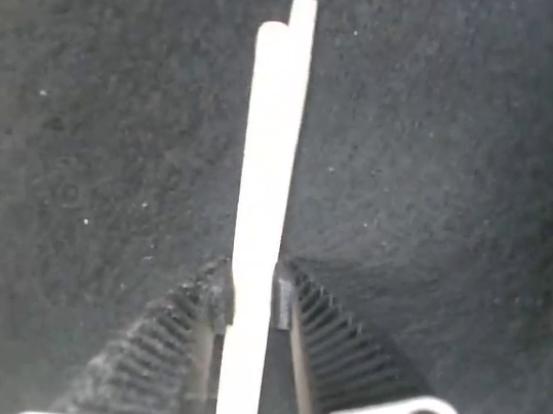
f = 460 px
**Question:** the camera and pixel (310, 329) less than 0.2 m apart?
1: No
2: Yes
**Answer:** 2

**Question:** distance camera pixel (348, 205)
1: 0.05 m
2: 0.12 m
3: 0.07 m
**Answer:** 2

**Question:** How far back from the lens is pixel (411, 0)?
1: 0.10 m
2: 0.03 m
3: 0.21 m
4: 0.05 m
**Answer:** 1

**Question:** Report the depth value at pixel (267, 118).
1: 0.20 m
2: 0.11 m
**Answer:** 2

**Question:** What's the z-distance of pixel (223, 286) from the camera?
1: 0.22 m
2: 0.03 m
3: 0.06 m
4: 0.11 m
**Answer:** 4

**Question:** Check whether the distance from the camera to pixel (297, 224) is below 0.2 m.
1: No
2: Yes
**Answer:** 2

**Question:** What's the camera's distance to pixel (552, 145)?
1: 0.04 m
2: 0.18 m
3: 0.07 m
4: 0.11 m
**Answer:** 4

